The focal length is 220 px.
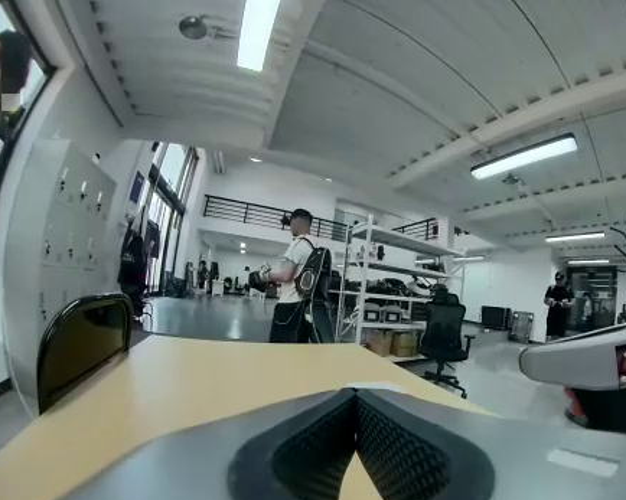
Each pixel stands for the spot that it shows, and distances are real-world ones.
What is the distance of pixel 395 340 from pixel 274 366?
7.636 ft

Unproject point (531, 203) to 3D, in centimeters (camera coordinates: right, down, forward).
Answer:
(345.6, -92.2, 249.2)

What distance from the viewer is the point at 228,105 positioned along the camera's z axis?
2240 mm

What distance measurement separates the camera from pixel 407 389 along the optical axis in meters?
0.516

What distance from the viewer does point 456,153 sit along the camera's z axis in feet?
6.808

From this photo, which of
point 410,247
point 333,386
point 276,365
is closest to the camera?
point 333,386

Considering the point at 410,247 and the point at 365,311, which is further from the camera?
the point at 410,247

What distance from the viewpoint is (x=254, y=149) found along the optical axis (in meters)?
2.639

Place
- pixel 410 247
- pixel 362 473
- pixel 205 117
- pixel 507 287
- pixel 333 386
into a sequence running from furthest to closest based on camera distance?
1. pixel 507 287
2. pixel 410 247
3. pixel 205 117
4. pixel 333 386
5. pixel 362 473

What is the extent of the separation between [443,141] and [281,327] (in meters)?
2.589

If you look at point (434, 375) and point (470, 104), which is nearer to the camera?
point (470, 104)

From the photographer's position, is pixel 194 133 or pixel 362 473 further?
pixel 194 133

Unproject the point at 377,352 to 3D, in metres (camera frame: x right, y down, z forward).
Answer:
(0.808, 1.327, 2.527)

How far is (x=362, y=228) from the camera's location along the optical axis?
2699mm

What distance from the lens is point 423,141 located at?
227.2cm

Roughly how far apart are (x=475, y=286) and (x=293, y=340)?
6.032 m

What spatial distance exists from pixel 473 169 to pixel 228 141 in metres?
2.826

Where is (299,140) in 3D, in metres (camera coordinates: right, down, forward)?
(-0.202, -1.398, 2.735)

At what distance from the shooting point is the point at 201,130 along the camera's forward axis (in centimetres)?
246.9

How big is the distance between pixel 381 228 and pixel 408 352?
5.503 feet

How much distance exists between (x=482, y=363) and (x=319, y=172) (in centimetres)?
389.8

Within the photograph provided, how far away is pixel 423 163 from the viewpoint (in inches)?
100.67

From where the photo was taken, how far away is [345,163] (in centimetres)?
303.9
